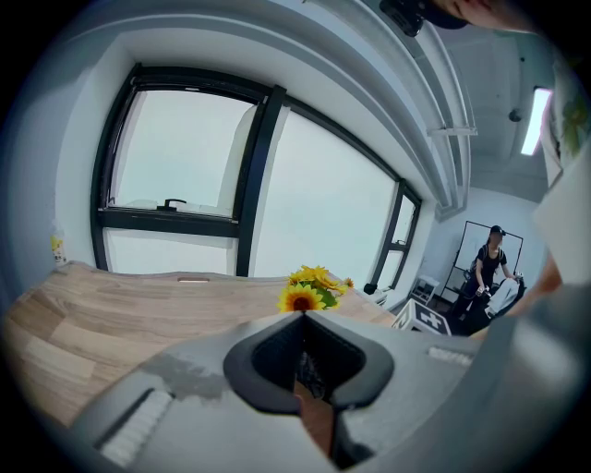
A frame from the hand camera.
Point (311, 227) appears at a camera distance of 104.1 cm.
Looking through the camera, point (219, 285) is about 45.2 cm away.
Ranking point (265, 282) and point (327, 281) by depth, the farther comes out as point (265, 282).
The distance from the camera to point (357, 257) is 142.1 cm.
The range from the camera to point (393, 239) is 172.3 cm.
From the viewpoint of this photo, point (194, 127) is 53.4 cm away.
The actual distance between point (327, 281) and point (219, 285) is close to 37.9 cm.
